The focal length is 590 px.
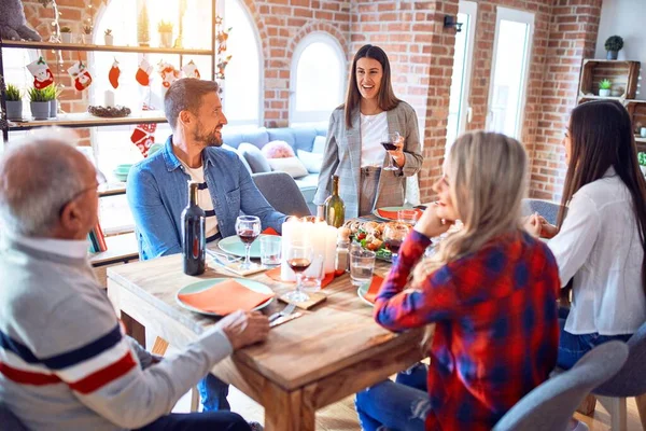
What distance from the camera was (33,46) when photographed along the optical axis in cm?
313

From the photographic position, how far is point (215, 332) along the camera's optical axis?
50.7 inches

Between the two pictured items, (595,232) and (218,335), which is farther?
(595,232)

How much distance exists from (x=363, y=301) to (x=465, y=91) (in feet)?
15.5

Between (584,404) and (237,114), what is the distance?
12.0ft

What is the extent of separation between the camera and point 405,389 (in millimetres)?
1484

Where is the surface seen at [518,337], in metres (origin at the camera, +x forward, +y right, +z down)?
(1.22, 0.41, 0.25)

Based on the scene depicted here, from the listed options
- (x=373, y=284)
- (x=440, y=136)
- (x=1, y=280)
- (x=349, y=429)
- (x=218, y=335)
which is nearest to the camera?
(x=1, y=280)

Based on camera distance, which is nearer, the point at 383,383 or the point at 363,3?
the point at 383,383

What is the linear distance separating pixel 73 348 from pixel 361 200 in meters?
2.14

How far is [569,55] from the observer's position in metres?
6.54

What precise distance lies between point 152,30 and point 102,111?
133 centimetres

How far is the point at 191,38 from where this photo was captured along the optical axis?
4.69 m

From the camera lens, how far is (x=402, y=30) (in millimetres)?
5023

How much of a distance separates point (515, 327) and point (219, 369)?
68cm

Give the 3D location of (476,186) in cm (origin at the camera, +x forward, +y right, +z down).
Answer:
(122, 32, -6)

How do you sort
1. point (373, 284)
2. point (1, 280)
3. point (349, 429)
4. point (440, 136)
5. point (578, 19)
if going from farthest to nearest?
1. point (578, 19)
2. point (440, 136)
3. point (349, 429)
4. point (373, 284)
5. point (1, 280)

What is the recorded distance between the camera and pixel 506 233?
1.23 meters

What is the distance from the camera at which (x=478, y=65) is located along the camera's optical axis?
594cm

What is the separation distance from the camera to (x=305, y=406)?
120 centimetres

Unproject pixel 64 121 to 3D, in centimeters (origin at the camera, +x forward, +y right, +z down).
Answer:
(329, -145, -53)

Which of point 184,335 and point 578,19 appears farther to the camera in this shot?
point 578,19

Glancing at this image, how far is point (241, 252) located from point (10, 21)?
2.10 m
